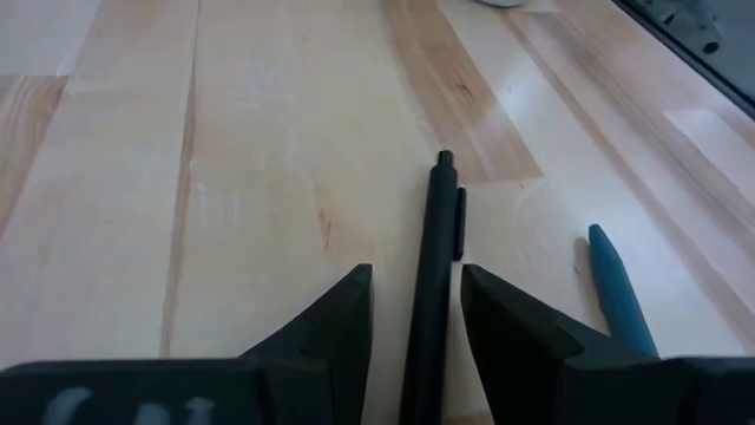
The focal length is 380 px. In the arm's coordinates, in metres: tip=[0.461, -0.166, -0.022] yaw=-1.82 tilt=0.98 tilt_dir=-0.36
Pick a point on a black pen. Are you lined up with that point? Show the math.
Black pen: at (431, 283)
Where the gripper would land if lowered straight down: (416, 282)
Gap right in the image ≈ 0.004 m
Gap up in the image ≈ -0.001 m
Image right, in the arm's axes = (cos(yaw), sin(yaw)) = (cos(-1.82), sin(-1.82)) = (-0.247, -0.969)
Image up, in the arm's axes = (-sin(yaw), cos(yaw)) = (0.969, -0.247)
Move = gap right * image right + gap up * image up = 0.004 * (-0.247, -0.969) + (-0.001) * (0.969, -0.247) = (-0.002, -0.004) m
Target = tip + move = (0.461, -0.166) + (-0.002, -0.004) = (0.459, -0.170) m
Distance to move = sqrt((-0.002)^2 + (-0.004)^2) = 0.004 m
Lined up (within 0.02 m)? 0.004 < 0.02, so yes
